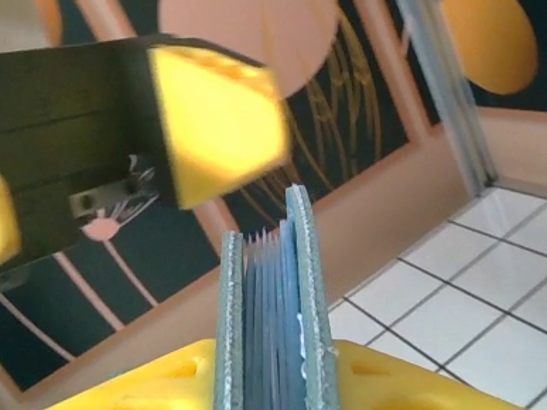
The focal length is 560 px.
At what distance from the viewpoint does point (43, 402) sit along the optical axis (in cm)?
73.3

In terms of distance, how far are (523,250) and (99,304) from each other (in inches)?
21.61

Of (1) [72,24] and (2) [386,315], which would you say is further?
(2) [386,315]

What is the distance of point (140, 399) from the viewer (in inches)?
2.85

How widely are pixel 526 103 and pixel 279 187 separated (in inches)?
14.38

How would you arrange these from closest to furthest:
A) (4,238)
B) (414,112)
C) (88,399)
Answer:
(88,399) → (4,238) → (414,112)

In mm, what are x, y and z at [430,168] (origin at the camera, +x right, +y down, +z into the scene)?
(253, -59, 904)

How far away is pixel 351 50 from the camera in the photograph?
2.641 feet

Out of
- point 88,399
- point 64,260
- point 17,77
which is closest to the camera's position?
point 88,399

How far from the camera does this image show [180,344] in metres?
0.793

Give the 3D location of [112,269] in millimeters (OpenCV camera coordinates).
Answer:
(-210, 83, 732)

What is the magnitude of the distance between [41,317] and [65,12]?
1.245 ft

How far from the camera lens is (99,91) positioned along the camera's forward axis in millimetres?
196

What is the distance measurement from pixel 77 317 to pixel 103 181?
22.48 inches

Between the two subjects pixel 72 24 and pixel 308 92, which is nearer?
pixel 72 24

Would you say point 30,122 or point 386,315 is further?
point 386,315

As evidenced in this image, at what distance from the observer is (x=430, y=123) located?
2.908 feet

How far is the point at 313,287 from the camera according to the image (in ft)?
0.266

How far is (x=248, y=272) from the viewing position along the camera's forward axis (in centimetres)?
9.0

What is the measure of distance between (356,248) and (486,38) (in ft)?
1.180

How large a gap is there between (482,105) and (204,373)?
859 mm

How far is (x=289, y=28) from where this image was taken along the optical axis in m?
0.761

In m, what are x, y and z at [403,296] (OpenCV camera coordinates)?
(0.170, 0.118, 0.742)
